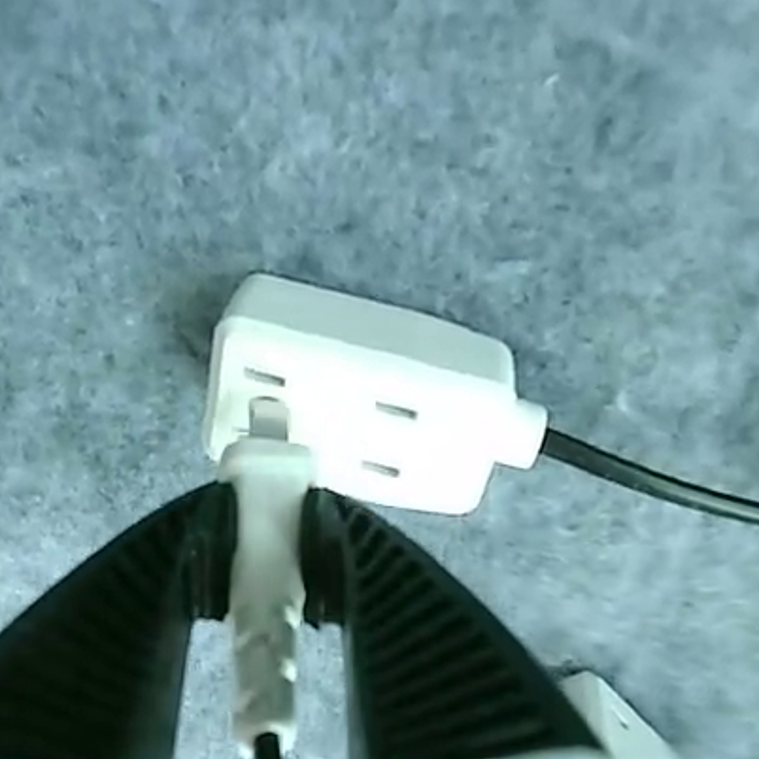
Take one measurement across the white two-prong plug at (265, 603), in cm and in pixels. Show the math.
Actual size ~ 5.0 cm
Endpoints: (265, 399), (265, 733)
Size in pixels = 733 - 399 = 334 px
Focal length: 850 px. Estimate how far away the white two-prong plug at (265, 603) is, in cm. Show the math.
Distance = focal length * actual size / size in pixels = 850 * 5.0 / 334 = 12.7 cm
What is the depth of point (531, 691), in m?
0.088
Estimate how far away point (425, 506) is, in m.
0.145
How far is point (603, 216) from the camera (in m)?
0.140
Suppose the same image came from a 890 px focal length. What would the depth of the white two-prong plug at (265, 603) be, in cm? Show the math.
Distance = focal length * actual size / size in pixels = 890 * 5.0 / 334 = 13.3 cm
